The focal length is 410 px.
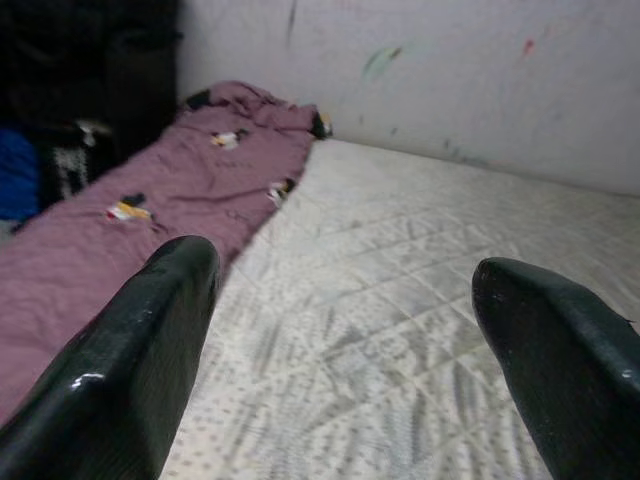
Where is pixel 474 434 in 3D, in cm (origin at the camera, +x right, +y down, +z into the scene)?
(19.2, 24.7, 50.9)

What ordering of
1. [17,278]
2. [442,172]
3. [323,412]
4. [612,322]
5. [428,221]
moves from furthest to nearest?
1. [442,172]
2. [428,221]
3. [17,278]
4. [323,412]
5. [612,322]

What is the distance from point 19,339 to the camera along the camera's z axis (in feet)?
1.728

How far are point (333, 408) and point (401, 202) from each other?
2.141 ft

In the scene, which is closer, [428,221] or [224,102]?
[428,221]

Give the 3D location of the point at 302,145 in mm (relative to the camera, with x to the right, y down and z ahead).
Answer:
(-60, -284, 1230)

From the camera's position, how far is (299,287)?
0.716m

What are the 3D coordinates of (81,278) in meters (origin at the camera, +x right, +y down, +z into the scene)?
(-0.385, 0.063, 0.645)

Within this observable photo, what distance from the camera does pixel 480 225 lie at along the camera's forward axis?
100.5cm

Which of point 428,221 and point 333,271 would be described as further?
point 428,221

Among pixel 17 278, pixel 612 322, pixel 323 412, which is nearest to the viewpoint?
pixel 612 322

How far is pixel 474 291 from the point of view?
105mm

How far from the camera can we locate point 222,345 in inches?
22.92

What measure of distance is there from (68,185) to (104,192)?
1.694ft

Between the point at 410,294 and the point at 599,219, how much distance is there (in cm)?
76.9

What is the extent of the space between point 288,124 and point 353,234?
56.9 centimetres

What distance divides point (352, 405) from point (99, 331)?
1.675ft

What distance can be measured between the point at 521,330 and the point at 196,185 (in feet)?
3.012

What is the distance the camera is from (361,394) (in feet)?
1.772

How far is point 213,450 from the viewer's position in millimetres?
454

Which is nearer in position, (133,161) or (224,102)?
(133,161)

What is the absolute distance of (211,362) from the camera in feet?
1.817

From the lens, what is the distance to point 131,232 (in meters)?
0.755
